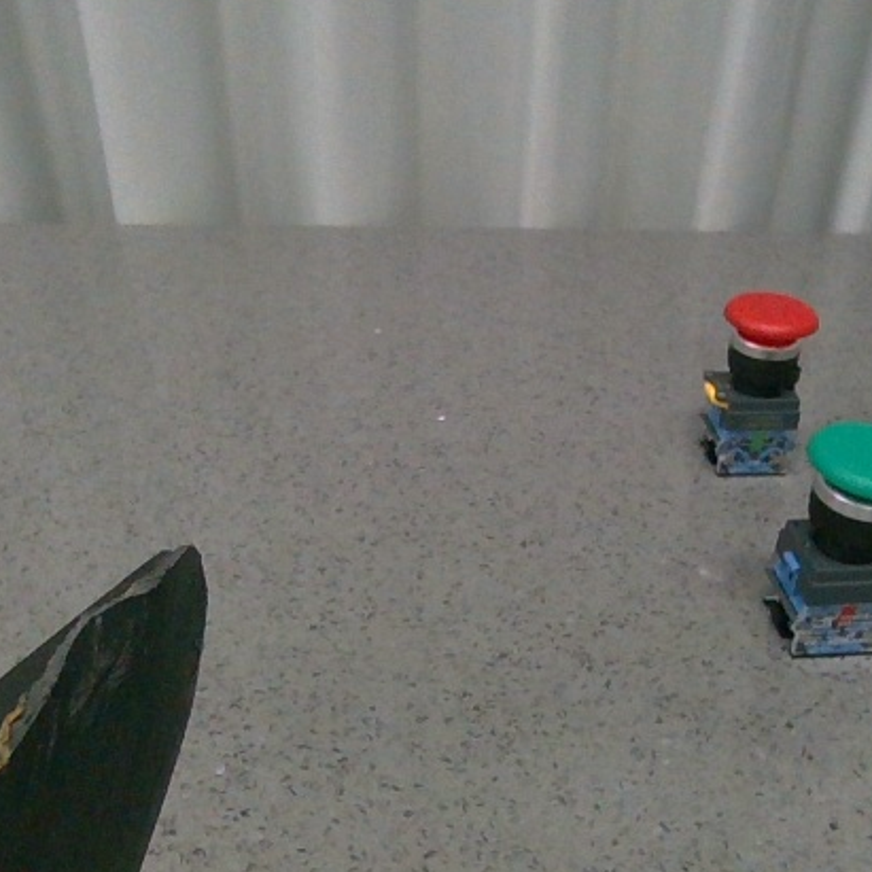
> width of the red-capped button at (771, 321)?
38 mm
